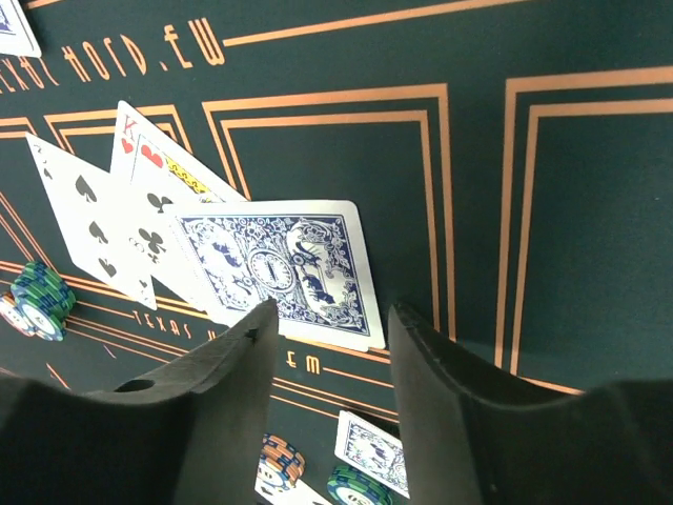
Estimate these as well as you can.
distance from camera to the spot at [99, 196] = 19.0 centimetres.
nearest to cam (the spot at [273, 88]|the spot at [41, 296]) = The spot at [273, 88].
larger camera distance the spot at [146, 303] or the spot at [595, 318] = The spot at [146, 303].
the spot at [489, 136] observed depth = 10.0 centimetres.
